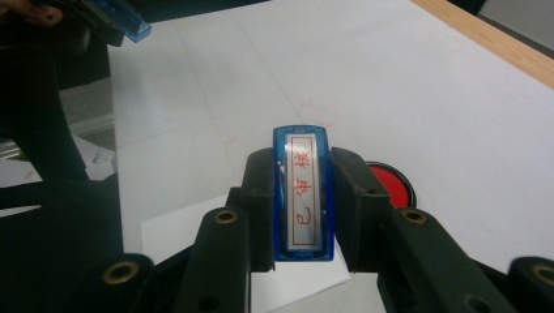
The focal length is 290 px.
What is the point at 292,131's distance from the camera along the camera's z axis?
98 mm

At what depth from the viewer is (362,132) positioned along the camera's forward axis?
1.010 feet

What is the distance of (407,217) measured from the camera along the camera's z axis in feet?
0.236

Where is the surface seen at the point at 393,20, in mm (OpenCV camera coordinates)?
(187, -216, 448)

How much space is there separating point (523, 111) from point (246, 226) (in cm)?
39.1

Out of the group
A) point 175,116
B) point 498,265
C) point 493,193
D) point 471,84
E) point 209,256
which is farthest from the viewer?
point 471,84

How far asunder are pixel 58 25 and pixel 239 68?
0.220 meters

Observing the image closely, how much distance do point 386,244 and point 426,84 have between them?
34.2 cm

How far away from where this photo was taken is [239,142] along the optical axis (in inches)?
11.95

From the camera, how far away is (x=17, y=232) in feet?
0.838

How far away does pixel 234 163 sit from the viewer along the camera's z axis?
287 millimetres

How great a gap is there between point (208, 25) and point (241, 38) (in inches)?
2.75

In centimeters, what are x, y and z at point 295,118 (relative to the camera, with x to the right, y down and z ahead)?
(2.2, -4.3, 32.4)

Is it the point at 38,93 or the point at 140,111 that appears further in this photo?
the point at 38,93

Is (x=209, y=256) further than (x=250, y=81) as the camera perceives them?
No

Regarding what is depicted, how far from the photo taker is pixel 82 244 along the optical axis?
0.819 feet

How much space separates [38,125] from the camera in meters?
0.390

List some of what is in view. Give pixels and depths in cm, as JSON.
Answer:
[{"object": "stamp", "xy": [301, 192], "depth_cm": 8.9}]
